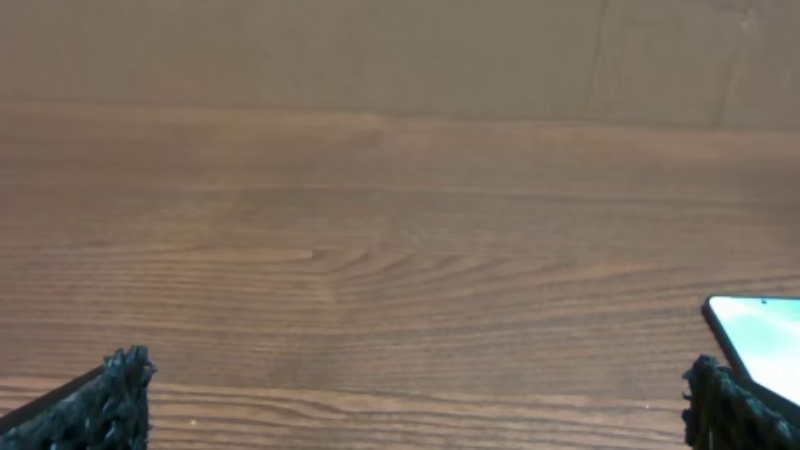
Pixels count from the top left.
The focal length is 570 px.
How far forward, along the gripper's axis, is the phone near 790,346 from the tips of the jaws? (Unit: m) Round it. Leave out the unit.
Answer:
0.18
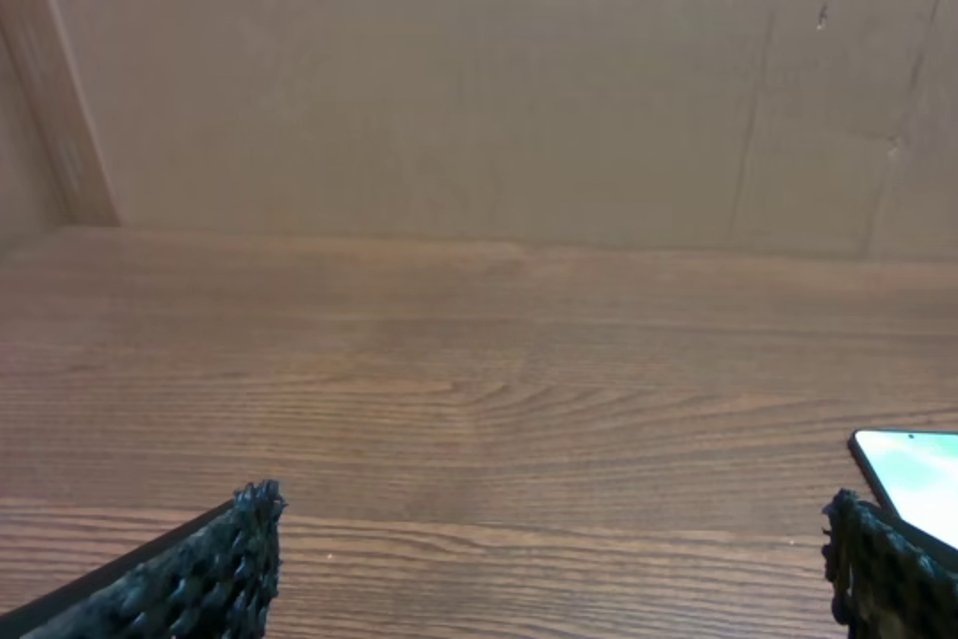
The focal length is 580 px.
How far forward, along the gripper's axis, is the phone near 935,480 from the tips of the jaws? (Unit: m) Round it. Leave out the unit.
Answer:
0.18
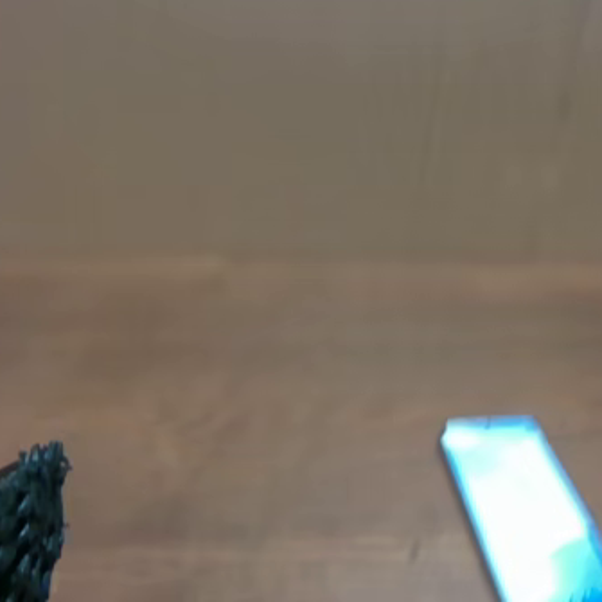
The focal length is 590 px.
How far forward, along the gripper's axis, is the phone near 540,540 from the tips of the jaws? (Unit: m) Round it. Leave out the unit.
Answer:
0.19
